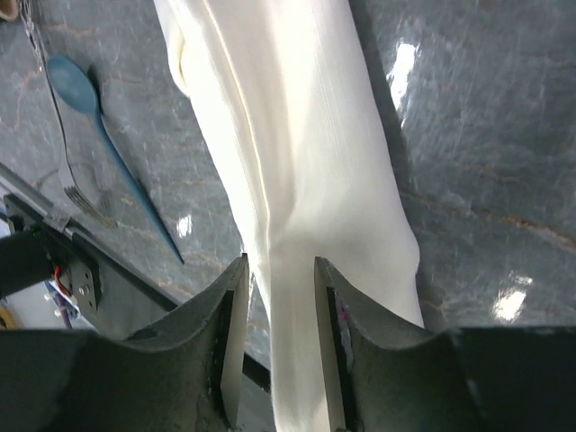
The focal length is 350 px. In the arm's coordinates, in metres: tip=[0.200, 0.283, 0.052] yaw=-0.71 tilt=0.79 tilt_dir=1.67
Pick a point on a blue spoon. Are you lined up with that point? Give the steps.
Blue spoon: pixel (70, 83)
Going straight down, the gripper lands at: (300, 253)
Gap right in the picture ≈ -0.208 m
Gap up in the picture ≈ 0.076 m
Picture right, in the arm's axes = (cos(yaw), sin(yaw)) = (cos(-0.71), sin(-0.71)) = (0.758, -0.652)
Picture up, in the arm's axes = (-sin(yaw), cos(yaw)) = (0.652, 0.758)
Move = gap right × picture right + gap up × picture up = -0.208 × (0.758, -0.652) + 0.076 × (0.652, 0.758) = (-0.108, 0.193) m
Target = tip + move = (0.200, 0.283) + (-0.108, 0.193) = (0.092, 0.476) m
Distance to move = √((-0.108)² + 0.193²) = 0.221 m
Lined up (within 0.02 m)? 0.221 ≥ 0.02, so no
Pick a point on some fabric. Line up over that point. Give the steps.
Fabric: pixel (271, 72)
Going straight down, the gripper lands at: (300, 253)
Gap right in the picture ≈ -0.019 m
Gap up in the picture ≈ 0.077 m
Picture right, in the arm's axes = (cos(yaw), sin(yaw)) = (cos(-0.71), sin(-0.71)) = (0.758, -0.652)
Picture up, in the arm's axes = (-sin(yaw), cos(yaw)) = (0.652, 0.758)
Move = gap right × picture right + gap up × picture up = -0.019 × (0.758, -0.652) + 0.077 × (0.652, 0.758) = (0.036, 0.071) m
Target = tip + move = (0.200, 0.283) + (0.036, 0.071) = (0.236, 0.354) m
Distance to move = √(0.036² + 0.071²) = 0.080 m
Lined up before the move (within 0.02 m)? 0.080 ≥ 0.02, so no
